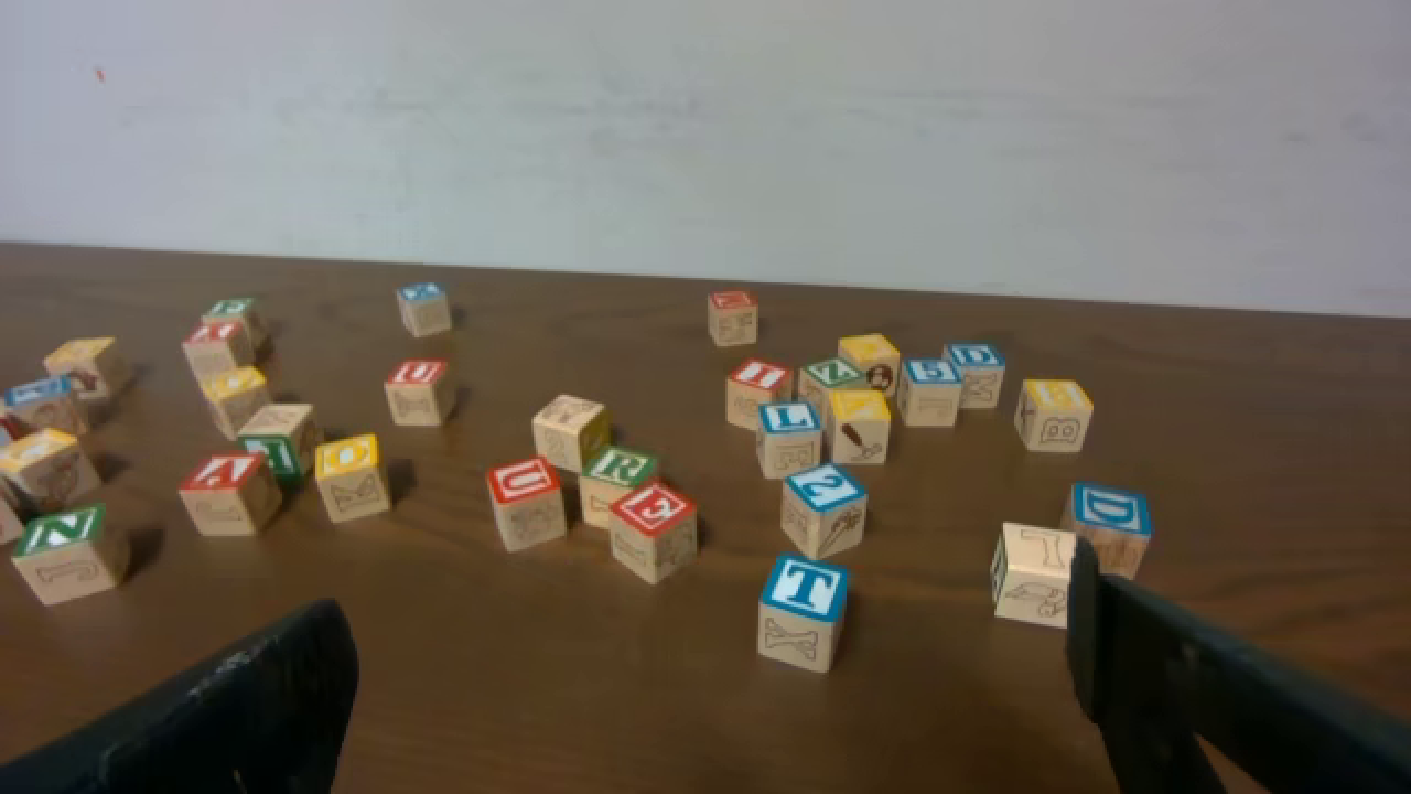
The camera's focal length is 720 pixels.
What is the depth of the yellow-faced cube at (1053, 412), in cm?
40.6
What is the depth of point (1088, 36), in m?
0.490
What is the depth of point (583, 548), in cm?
34.8
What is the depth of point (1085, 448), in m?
0.411
